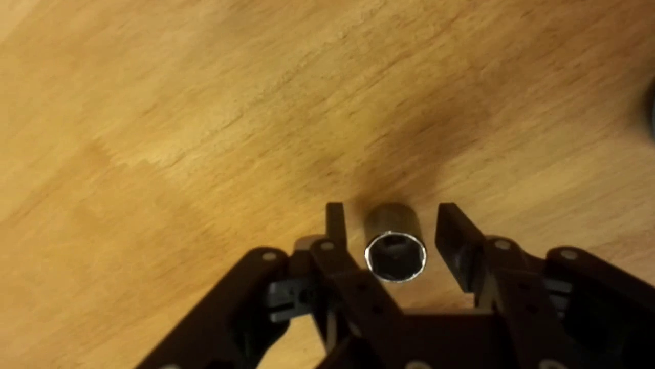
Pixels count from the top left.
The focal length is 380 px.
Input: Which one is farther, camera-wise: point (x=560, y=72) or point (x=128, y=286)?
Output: point (x=128, y=286)
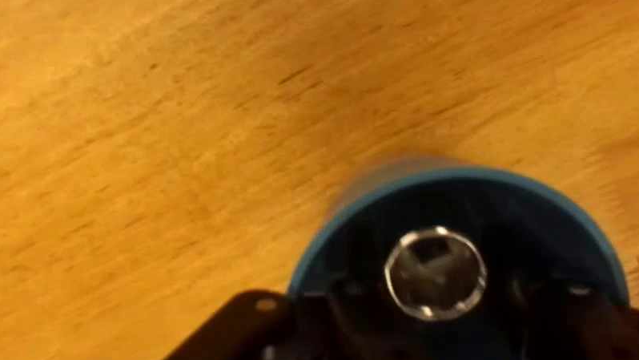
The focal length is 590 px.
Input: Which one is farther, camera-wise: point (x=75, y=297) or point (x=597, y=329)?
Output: point (x=75, y=297)
